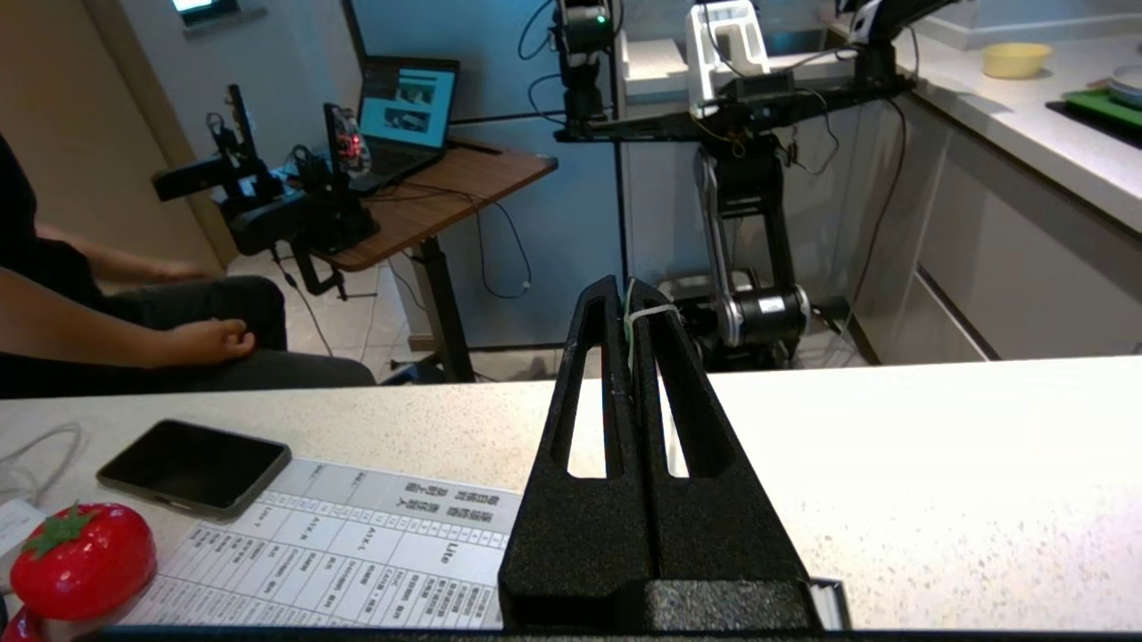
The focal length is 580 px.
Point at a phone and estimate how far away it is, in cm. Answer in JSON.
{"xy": [192, 466], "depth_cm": 52.1}
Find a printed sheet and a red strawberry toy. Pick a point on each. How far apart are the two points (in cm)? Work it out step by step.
Printed sheet: pixel (348, 543), depth: about 45.4 cm
Red strawberry toy: pixel (83, 556), depth: about 39.9 cm
Gap across the image: about 16.3 cm
Depth gap = 45.4 - 39.9 = 5.5 cm
Straight-line distance = sqrt(gap across the image^2 + depth gap^2) = sqrt(16.3^2 + 5.5^2) = 17.2 cm
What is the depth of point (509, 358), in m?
2.037
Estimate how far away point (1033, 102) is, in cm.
103.6
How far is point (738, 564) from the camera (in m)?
0.071
